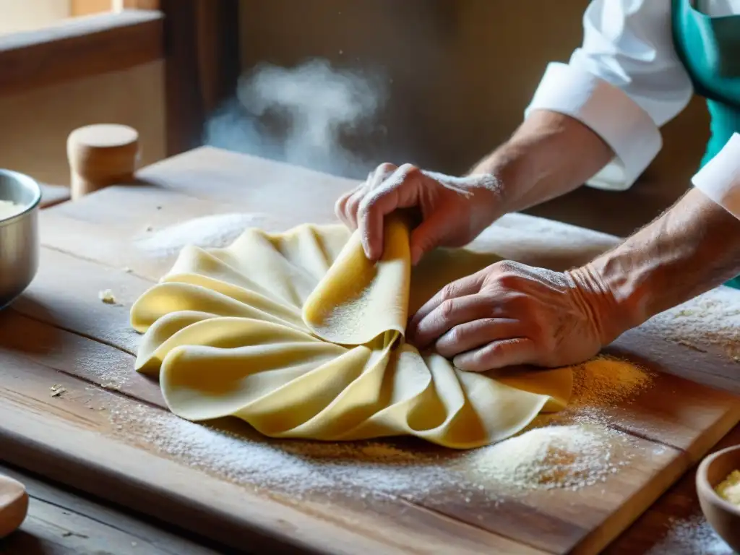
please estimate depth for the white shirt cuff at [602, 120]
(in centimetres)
Its depth is about 143.2 centimetres.
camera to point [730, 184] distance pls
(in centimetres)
Around 116.1 centimetres.
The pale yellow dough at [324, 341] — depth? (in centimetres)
The pale yellow dough at [324, 341] sits about 112.7 centimetres away.
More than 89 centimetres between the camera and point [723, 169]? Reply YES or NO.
YES.
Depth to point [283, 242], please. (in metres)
1.283 metres, roughly.
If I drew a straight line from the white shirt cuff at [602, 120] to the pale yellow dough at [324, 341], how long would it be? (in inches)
Estimated: 18.2 inches.
